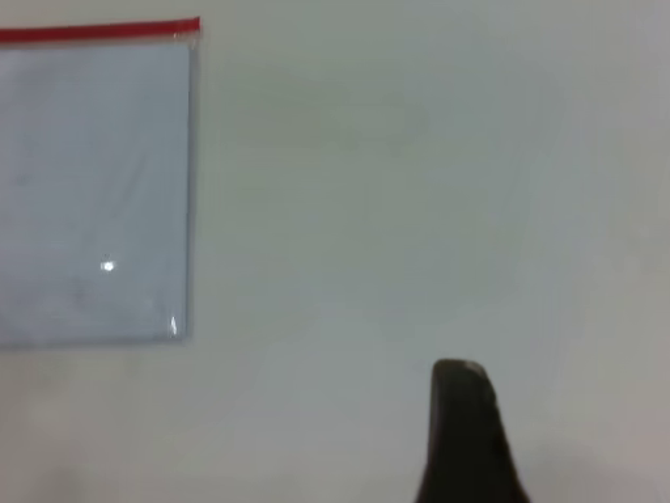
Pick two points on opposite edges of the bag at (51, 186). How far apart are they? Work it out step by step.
Physical size: about 23.9 cm
Edges: (51, 28), (51, 346)
Size in the image = 346 - 28 = 318 px
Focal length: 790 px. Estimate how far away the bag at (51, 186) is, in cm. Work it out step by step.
Distance from the camera = focal length * physical size / size in the image = 790 * 23.9 / 318 = 59.4 cm
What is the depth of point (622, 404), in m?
0.494
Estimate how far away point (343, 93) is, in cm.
57.3
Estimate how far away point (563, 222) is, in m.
0.533
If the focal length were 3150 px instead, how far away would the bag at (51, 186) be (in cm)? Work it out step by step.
Distance from the camera = focal length * physical size / size in the image = 3150 * 23.9 / 318 = 236.7 cm
